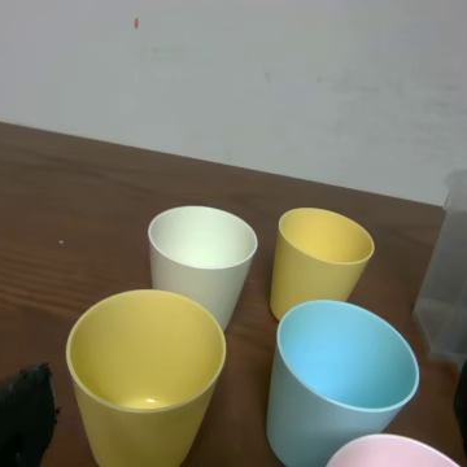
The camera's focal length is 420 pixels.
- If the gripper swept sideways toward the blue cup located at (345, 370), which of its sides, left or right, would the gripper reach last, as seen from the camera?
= right
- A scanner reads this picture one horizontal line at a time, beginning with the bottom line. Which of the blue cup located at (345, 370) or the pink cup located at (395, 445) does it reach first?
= the pink cup
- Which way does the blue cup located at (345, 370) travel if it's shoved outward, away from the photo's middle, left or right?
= right
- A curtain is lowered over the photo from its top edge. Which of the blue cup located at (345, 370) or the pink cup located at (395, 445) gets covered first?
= the blue cup
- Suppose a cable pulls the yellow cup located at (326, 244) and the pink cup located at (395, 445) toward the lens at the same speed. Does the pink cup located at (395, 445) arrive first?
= yes
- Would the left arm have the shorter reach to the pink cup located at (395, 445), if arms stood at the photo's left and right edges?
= no
